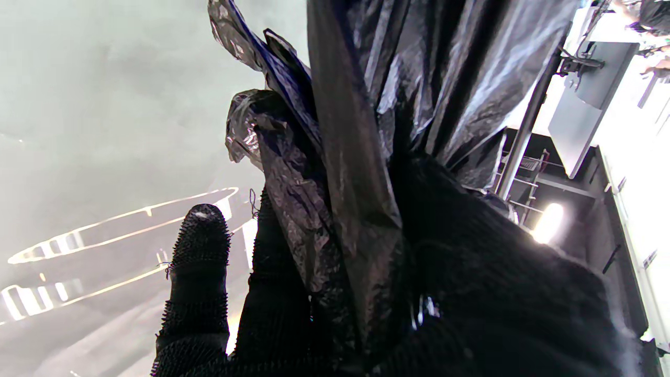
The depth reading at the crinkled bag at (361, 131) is 70 millimetres.
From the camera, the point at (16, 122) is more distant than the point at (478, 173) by 268 millimetres.
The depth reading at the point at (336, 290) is 77 millimetres.
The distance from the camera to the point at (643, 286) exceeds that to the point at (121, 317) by 2029 millimetres.
